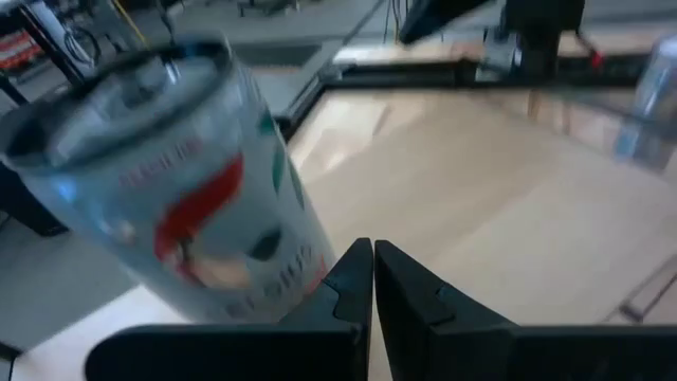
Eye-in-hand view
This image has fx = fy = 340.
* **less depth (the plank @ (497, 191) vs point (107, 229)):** point (107, 229)
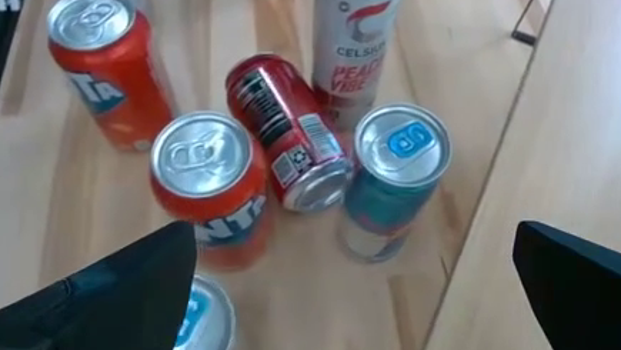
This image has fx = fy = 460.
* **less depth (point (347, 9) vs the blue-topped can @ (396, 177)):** the blue-topped can @ (396, 177)
